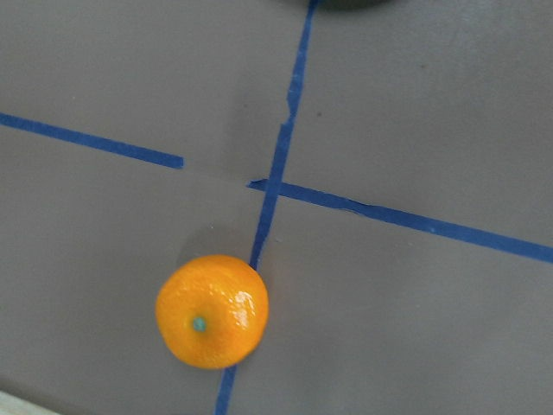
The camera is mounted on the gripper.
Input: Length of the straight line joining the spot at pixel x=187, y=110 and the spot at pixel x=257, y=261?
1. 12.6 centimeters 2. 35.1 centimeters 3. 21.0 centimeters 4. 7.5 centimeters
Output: 1
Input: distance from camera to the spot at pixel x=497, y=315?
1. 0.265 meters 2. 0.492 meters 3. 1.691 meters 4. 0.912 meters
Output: 1
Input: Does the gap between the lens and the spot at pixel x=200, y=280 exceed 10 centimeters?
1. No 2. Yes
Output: 2
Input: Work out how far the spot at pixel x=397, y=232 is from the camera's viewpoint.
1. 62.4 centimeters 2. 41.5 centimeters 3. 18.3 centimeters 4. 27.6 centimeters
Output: 4
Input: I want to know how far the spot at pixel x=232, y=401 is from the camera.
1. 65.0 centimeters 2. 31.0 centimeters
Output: 2
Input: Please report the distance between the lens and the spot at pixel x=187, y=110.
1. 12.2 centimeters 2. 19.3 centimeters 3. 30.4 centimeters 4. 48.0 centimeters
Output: 3
